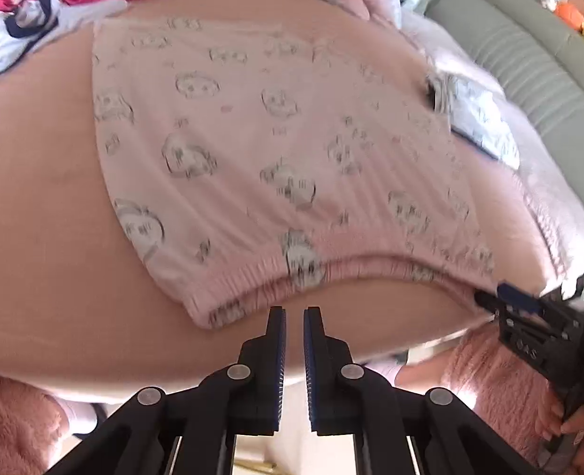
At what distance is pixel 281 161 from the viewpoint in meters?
0.223

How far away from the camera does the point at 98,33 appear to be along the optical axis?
0.215 m

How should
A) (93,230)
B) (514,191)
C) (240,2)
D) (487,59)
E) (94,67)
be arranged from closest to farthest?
(93,230), (94,67), (240,2), (514,191), (487,59)

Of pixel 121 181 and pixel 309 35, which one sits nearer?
pixel 121 181

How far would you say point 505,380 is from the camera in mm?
181

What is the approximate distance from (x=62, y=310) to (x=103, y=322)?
1.04 inches

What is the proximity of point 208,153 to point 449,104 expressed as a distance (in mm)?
502

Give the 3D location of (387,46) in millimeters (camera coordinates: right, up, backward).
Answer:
(239, 479, -586)

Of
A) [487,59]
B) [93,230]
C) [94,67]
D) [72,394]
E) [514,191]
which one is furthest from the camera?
[487,59]

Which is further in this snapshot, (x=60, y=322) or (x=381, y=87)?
(x=381, y=87)

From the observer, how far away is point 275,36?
35.2cm

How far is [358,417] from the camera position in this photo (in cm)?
6.4

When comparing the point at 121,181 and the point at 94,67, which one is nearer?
the point at 121,181

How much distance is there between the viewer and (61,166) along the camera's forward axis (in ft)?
0.488

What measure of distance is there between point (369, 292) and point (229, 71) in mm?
254

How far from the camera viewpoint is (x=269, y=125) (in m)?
0.245

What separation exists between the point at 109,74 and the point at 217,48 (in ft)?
0.440

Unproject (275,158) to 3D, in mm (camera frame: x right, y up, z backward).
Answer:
(-13, 62, -224)

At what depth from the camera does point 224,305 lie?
0.153 m

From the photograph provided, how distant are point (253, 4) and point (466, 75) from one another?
0.849 m

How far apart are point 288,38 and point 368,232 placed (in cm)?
34.1

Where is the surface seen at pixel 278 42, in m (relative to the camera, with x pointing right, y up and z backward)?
(-0.020, 0.275, -0.343)

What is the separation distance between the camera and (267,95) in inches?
10.53
